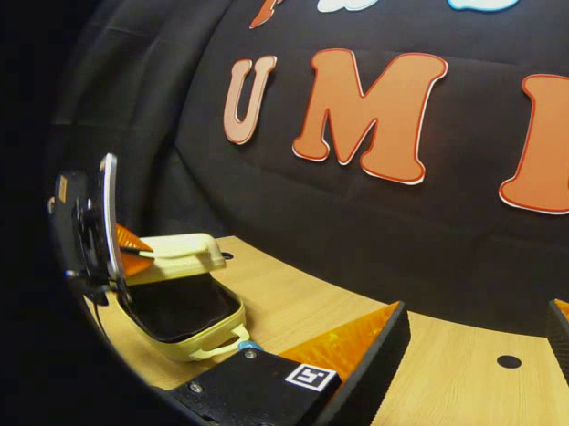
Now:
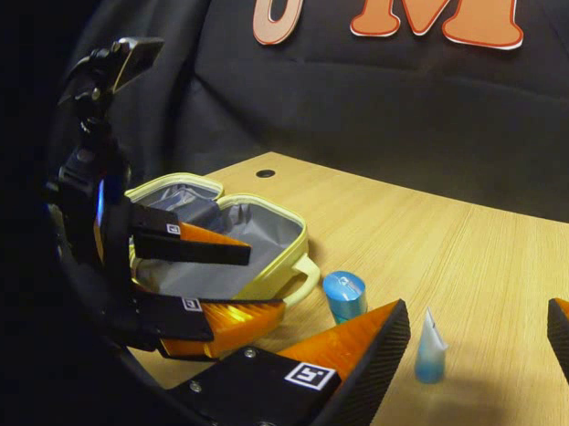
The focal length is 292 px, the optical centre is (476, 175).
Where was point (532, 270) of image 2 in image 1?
[433, 369]
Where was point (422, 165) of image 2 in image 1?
[349, 272]
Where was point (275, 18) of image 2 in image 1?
[240, 118]
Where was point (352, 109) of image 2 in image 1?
[295, 217]
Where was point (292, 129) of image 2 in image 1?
[250, 223]
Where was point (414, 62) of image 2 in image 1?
[340, 187]
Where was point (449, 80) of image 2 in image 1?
[367, 205]
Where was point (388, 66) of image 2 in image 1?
[321, 187]
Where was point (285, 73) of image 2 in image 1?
[246, 173]
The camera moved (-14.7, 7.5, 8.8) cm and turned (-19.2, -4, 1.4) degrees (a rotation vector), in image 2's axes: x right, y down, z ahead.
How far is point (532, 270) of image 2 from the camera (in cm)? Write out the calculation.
In image 1: (433, 369)
Lens distortion: too large to triangulate
Depth ~ 46.1 cm
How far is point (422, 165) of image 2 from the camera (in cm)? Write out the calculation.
In image 1: (349, 272)
Lens distortion: too large to triangulate
Depth ~ 63.0 cm
